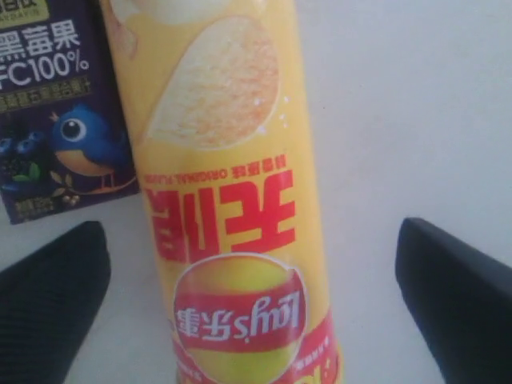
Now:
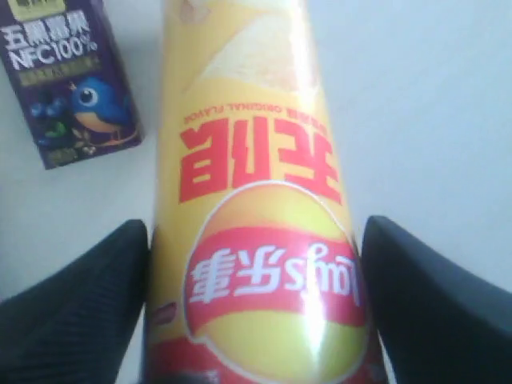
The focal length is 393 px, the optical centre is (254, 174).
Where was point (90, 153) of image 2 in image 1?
[73, 203]
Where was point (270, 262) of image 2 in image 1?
moved
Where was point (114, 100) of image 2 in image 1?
[107, 136]
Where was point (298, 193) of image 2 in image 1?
moved
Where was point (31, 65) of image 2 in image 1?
[0, 87]
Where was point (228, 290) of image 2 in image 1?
moved
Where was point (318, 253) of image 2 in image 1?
moved
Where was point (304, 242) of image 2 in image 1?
moved
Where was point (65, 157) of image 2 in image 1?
[38, 208]
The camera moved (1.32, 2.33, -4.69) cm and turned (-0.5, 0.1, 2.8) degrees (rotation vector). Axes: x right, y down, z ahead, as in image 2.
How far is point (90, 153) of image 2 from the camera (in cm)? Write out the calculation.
In image 1: (73, 203)
Lens distortion: small
Corrected for the turn = (73, 203) rotated by (0.5, -0.1, -2.8) degrees = (74, 208)
Parallax in y = 208 - 153 = 55 px
Pixels from centre = 208 - 174 = 34 px
Depth = (focal length · move down - pixels from centre · move ahead) / parallax = (393 · 2.33 - 34 · (-4.69)) / 55 = (915.69 - (-159.46)) / 55 = 1075.15 / 55 = 19.5 cm
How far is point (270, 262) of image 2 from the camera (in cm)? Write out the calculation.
In image 1: it moved, so can't triangulate
Estimated depth ≈ 8.7 cm
